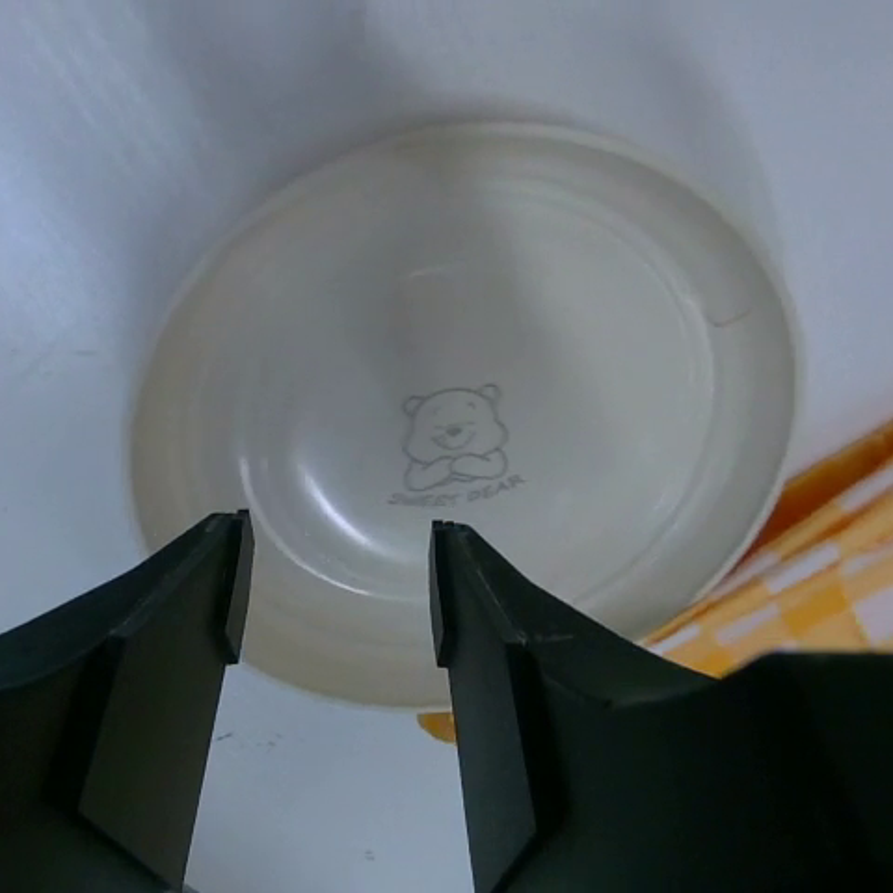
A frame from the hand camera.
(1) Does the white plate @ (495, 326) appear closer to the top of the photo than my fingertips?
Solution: yes
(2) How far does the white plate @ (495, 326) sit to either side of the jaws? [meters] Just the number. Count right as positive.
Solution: 0.044
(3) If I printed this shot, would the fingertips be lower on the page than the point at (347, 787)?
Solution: no
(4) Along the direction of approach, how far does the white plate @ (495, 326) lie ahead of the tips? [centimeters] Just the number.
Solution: 8.5
